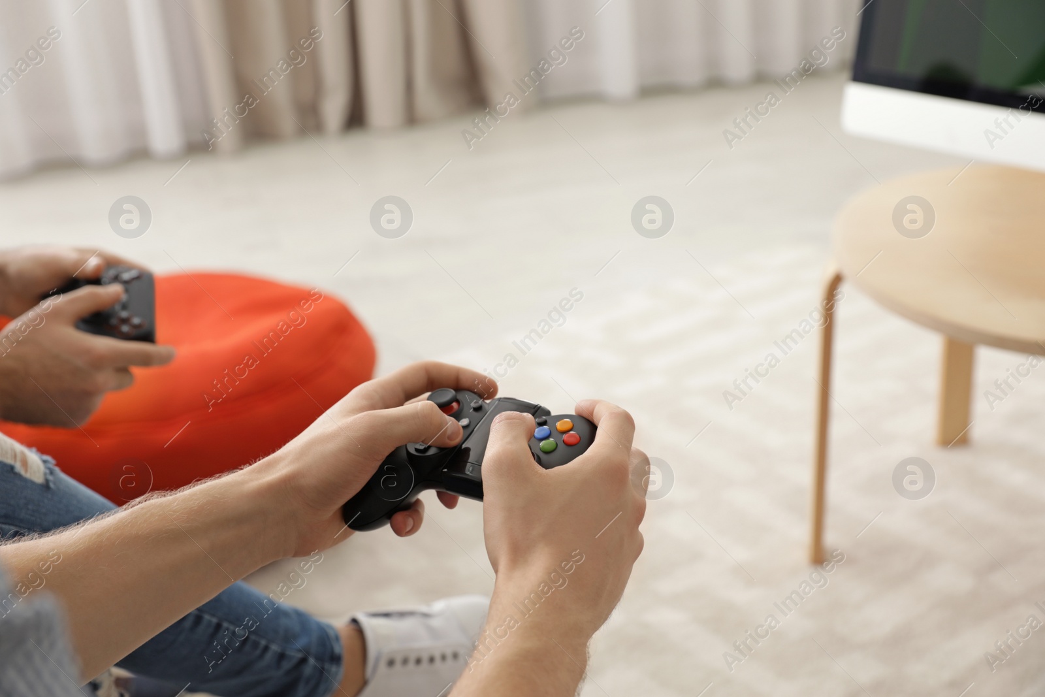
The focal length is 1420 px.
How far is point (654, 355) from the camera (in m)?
2.645
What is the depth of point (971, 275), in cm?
173.5
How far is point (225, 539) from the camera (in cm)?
129.5
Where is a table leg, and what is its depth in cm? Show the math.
Location: (823, 416)
Edge pixels: (813, 562), (832, 266)
Apparent size = sqrt((832 - 813)^2 + (562 - 266)^2) = 297 px
Real size: about 41.0 cm
Distance = focal length * real size / apparent size = 1420 * 41.0 / 297 = 196.0 cm
